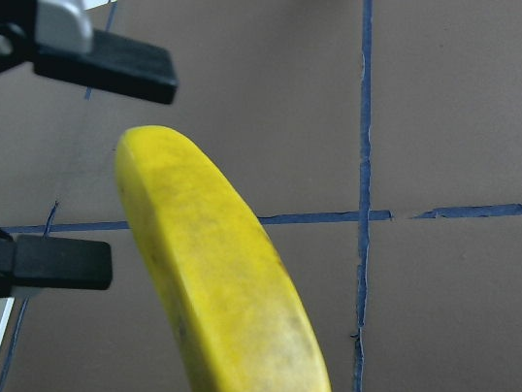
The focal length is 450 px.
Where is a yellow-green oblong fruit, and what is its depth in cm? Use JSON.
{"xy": [257, 373], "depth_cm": 11.3}
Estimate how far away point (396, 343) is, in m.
0.37
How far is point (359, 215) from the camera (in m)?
0.42
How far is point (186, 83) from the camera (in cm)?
58.6
